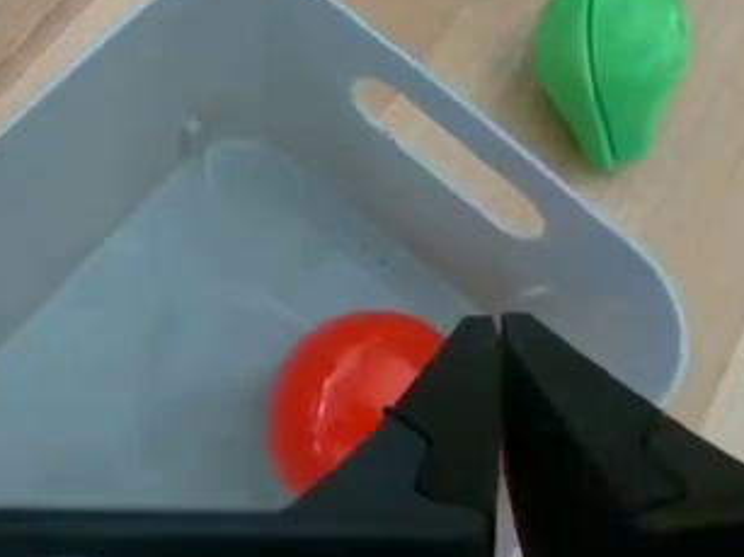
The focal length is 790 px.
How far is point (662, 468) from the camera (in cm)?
6.3
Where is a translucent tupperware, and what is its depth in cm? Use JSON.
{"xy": [245, 39], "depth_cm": 18.2}
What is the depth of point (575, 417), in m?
0.073
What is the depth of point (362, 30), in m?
0.165
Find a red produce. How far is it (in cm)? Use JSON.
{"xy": [345, 388], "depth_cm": 17.9}
